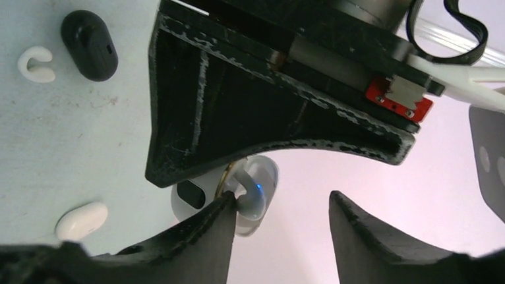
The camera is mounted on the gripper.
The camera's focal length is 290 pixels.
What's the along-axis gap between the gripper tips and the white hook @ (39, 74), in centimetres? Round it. 11cm.
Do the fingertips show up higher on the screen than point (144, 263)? Yes.
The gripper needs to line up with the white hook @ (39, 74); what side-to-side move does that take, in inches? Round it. I'd say 7in to the left.
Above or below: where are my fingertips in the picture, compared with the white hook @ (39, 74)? The fingertips appear below the white hook @ (39, 74) in the picture.
